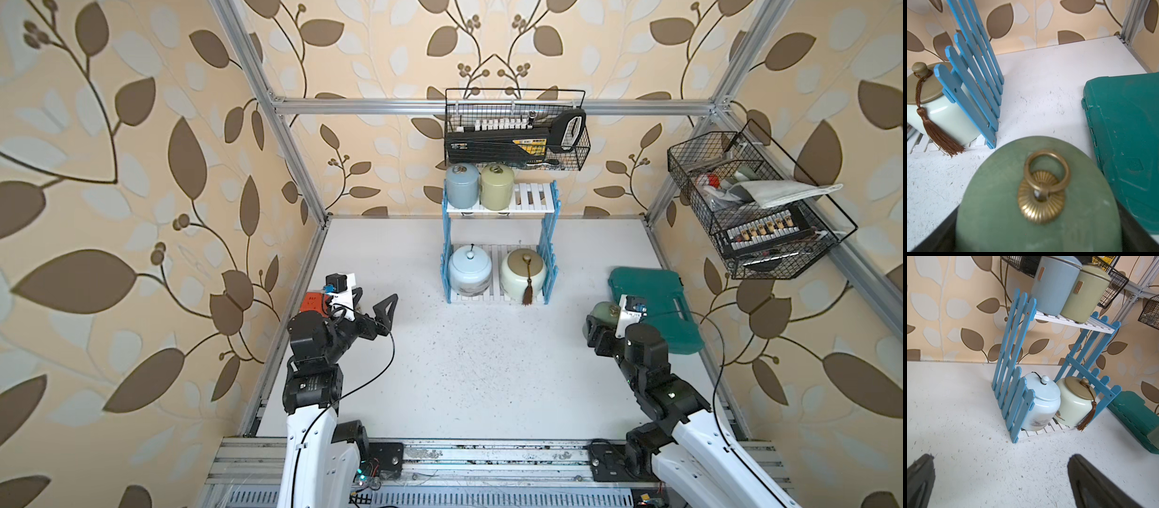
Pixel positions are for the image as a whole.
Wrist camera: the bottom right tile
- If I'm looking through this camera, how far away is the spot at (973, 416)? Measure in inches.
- 14.4 in.
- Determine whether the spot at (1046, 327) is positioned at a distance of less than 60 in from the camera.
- Yep.
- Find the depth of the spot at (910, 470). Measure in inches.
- 2.5 in.
